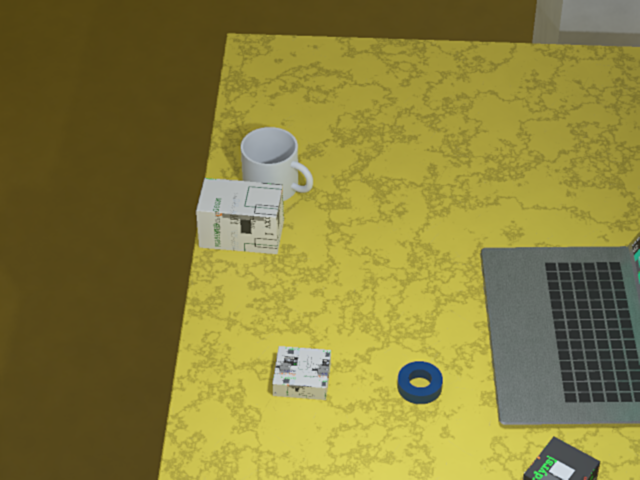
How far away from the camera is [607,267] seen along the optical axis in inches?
94.32

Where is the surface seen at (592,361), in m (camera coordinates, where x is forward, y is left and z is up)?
(2.269, -0.380, -0.169)

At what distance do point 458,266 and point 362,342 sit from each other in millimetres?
208

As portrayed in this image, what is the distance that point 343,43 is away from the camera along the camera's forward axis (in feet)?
9.144

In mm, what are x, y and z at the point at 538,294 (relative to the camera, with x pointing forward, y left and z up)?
(2360, -317, -79)

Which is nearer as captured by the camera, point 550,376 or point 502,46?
point 550,376

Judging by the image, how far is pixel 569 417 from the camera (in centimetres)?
220.1

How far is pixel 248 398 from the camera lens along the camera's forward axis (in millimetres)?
2242

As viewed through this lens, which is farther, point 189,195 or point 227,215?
point 189,195

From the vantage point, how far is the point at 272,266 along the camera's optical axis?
7.932ft

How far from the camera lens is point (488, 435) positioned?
219.5cm

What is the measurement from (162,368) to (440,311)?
1.217 meters

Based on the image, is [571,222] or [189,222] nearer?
[571,222]

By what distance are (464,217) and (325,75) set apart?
40.0 centimetres

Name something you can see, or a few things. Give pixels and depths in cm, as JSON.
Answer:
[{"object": "mug", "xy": [273, 160], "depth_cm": 256.1}, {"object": "box", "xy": [302, 373], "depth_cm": 223.7}]

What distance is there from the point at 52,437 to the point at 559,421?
1.429 meters

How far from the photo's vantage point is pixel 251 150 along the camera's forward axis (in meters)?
2.529

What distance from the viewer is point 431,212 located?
8.191 ft
